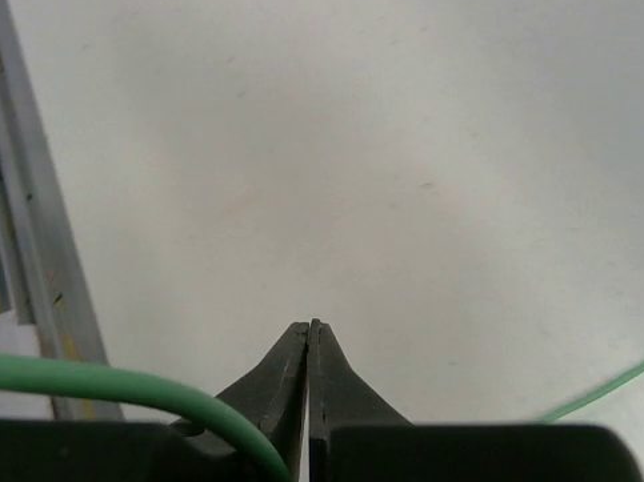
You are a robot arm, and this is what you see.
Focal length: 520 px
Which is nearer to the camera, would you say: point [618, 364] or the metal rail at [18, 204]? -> point [618, 364]
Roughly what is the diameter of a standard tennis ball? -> About 6.7 cm
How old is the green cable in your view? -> I can't tell the green cable's age from a photo.
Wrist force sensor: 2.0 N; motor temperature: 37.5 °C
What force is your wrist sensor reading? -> My wrist force sensor is reading 2.0 N.
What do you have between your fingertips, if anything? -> Nothing that I can see
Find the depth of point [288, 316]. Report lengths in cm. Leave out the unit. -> 29.3
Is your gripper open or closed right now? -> My gripper is closed, with its two dark fingertips together.
